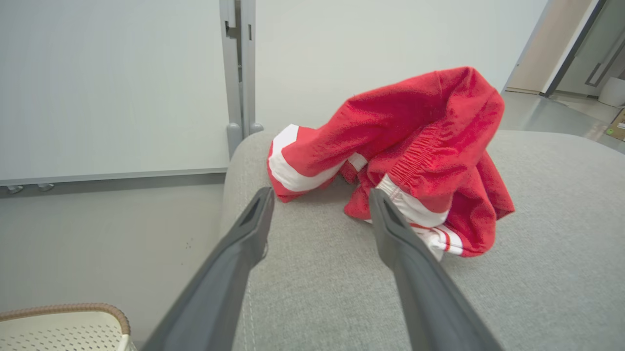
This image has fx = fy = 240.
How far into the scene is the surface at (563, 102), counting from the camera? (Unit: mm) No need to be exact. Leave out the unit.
2880
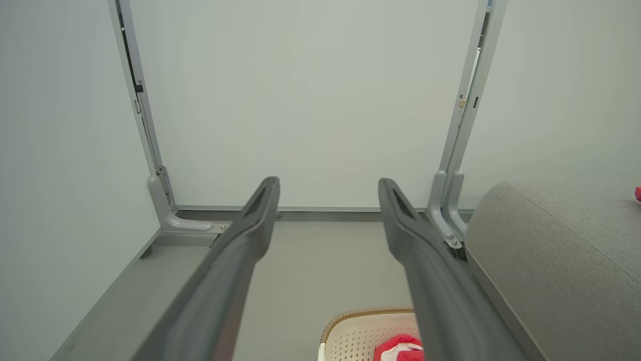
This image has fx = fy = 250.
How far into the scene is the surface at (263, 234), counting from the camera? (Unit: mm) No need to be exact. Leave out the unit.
87
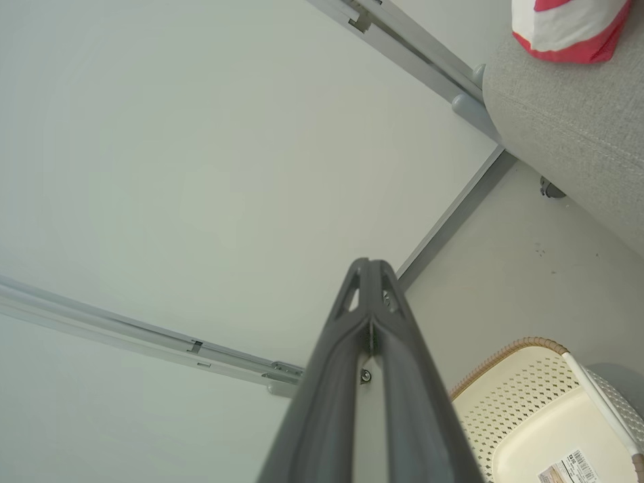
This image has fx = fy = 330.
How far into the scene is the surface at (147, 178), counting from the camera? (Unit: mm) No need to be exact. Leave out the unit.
800
